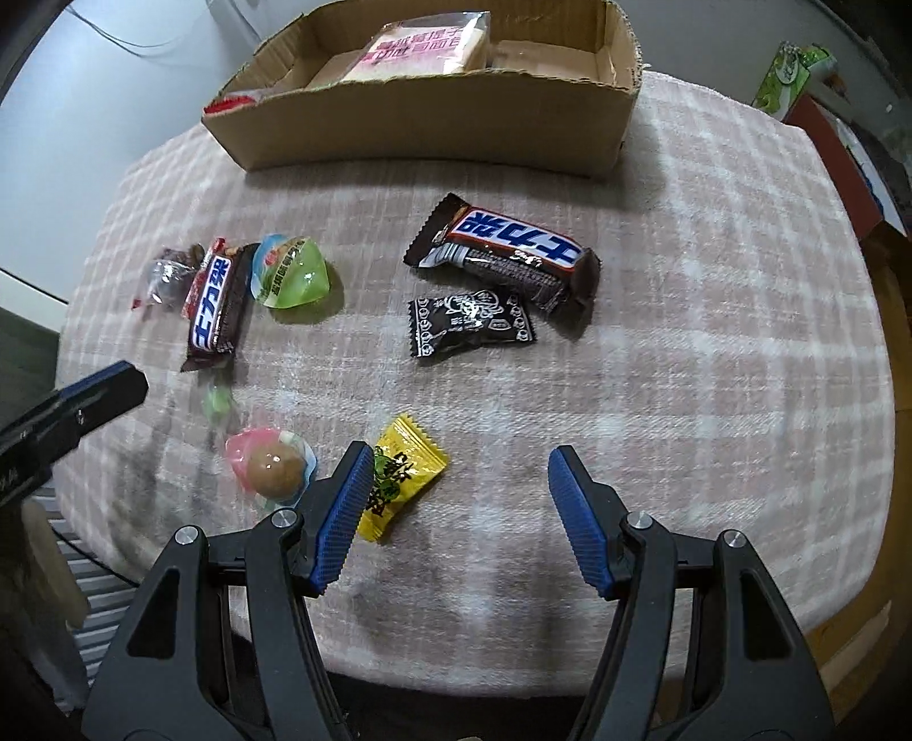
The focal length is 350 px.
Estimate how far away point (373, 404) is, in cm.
14.4
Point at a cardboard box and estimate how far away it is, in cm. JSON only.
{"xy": [432, 114], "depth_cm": 13.7}
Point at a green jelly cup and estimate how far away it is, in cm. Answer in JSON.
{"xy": [290, 273], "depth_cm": 14.8}
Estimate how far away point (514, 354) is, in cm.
14.2
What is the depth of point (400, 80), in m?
0.114
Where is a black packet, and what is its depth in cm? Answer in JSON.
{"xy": [469, 325], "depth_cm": 13.9}
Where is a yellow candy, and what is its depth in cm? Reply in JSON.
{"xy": [398, 476], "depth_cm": 12.8}
